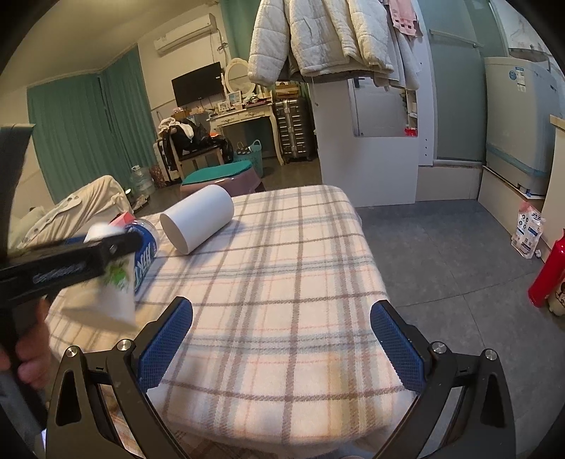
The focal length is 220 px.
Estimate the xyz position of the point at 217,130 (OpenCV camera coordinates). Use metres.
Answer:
(-0.752, -1.223, 2.219)

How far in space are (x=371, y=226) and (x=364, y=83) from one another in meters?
0.881

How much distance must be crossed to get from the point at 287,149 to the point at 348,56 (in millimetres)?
1618

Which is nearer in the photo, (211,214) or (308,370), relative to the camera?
(308,370)

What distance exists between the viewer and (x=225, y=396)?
13.0cm

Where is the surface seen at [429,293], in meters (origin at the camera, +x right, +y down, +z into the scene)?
(0.586, 0.226, 0.707)

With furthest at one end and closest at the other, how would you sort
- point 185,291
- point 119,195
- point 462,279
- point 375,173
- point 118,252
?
point 119,195
point 375,173
point 462,279
point 185,291
point 118,252

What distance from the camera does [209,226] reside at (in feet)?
0.981

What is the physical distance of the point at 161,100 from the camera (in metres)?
2.327

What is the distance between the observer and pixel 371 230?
111.3 centimetres

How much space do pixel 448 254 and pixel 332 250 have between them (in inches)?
37.85

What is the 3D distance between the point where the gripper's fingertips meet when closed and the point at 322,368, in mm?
69

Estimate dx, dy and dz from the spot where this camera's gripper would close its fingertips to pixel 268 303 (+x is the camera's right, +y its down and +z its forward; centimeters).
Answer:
(-1.5, 2.7, 7.3)

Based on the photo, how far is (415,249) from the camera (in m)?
0.925

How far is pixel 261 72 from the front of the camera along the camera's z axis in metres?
0.714

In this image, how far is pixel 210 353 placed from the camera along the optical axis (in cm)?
16.4

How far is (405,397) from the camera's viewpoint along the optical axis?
105 mm

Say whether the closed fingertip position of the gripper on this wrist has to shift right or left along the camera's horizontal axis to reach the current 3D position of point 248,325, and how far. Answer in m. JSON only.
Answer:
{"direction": "left", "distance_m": 0.032}

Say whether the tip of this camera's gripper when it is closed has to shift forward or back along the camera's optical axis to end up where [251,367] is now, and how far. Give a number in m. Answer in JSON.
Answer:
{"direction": "forward", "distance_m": 0.021}

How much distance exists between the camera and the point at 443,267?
788mm

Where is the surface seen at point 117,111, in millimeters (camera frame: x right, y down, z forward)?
(-2795, -2118, 2415)

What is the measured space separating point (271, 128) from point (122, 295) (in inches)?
97.54

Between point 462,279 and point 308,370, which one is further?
point 462,279

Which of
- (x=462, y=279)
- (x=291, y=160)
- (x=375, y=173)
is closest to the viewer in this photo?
(x=462, y=279)

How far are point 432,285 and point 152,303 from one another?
0.945 meters

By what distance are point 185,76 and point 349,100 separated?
241.5cm

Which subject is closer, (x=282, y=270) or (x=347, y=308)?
(x=347, y=308)
